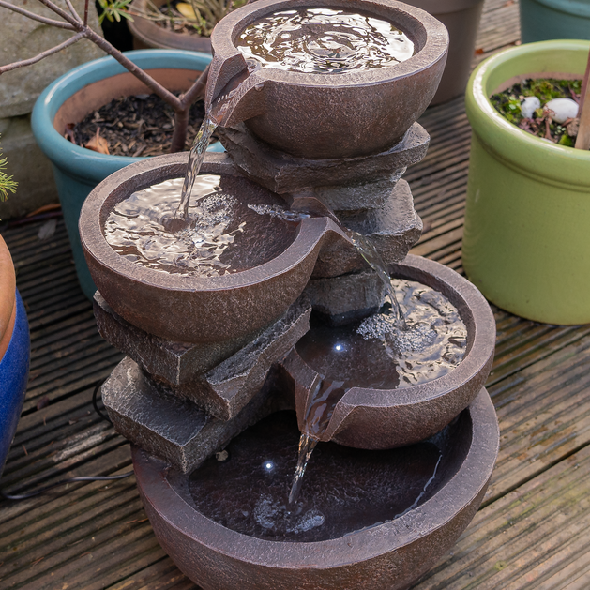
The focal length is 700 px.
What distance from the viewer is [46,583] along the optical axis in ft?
6.11

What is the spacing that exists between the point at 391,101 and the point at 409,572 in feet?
3.49

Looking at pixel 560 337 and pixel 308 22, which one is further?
pixel 560 337

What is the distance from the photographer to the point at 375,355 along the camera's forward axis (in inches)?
73.9

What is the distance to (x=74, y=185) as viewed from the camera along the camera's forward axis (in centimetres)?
236

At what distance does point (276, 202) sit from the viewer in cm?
168

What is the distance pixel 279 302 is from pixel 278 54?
577mm

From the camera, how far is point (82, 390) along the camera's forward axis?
240cm

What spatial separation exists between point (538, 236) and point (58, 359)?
176cm

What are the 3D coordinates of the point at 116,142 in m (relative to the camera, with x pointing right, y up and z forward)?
(-0.66, 0.57, 2.58)

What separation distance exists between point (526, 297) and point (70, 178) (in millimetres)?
1688

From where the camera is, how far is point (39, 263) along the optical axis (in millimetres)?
2864

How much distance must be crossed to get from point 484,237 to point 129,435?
1.56 meters

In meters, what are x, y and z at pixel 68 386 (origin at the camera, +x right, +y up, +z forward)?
(-0.78, -0.32, 2.40)

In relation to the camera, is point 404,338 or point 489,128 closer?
point 404,338

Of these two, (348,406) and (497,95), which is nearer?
(348,406)

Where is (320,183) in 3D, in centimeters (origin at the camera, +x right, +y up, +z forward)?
(6, 26, 160)

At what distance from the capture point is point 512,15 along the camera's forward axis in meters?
4.49

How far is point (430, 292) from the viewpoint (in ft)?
6.78

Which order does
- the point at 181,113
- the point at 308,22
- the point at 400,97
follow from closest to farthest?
1. the point at 400,97
2. the point at 308,22
3. the point at 181,113

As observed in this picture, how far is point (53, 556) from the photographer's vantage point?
193 centimetres

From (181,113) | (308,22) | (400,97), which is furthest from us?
(181,113)

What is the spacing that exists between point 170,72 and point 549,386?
1814 millimetres
